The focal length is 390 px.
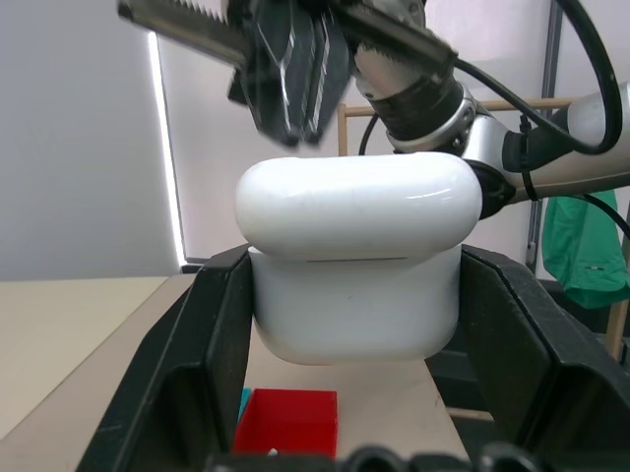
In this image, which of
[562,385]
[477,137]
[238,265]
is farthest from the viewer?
[477,137]

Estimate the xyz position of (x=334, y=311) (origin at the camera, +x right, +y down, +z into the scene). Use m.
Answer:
(0.004, 0.017, 0.089)

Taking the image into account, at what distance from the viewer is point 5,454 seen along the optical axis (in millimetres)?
321

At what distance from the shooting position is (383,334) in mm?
89

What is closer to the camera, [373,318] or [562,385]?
[562,385]

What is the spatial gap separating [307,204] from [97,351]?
1.687 ft

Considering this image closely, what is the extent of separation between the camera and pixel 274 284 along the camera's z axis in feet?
0.29

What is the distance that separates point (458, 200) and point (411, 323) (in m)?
0.03

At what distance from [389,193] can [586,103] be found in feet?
0.89

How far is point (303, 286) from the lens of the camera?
8.9cm

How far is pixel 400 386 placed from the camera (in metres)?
0.37

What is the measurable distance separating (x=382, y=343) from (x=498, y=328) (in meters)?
0.03

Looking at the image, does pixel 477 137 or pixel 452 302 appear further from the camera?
pixel 477 137

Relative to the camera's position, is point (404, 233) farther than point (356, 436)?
No

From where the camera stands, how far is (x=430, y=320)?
87mm

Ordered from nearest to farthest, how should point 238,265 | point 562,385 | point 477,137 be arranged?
point 562,385 → point 238,265 → point 477,137

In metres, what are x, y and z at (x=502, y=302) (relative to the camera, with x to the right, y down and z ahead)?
(0.035, 0.012, 0.072)

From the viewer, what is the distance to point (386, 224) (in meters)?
0.08

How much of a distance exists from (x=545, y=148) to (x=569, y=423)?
26.0 cm

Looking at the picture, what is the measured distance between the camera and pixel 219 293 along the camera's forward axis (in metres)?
0.07

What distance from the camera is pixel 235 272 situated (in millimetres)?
83

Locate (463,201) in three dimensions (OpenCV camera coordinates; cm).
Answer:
(2.8, -0.7, 7.3)

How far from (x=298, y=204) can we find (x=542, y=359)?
0.160 feet
